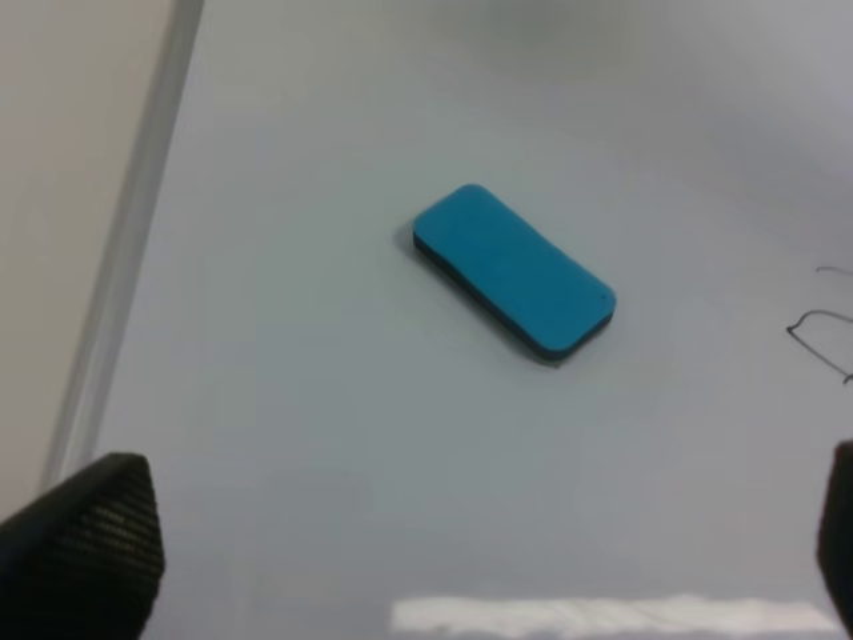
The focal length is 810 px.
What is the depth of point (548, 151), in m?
0.44
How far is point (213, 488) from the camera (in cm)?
34.5
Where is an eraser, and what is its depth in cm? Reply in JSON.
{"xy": [512, 271], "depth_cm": 38.7}
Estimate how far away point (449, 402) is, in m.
0.36
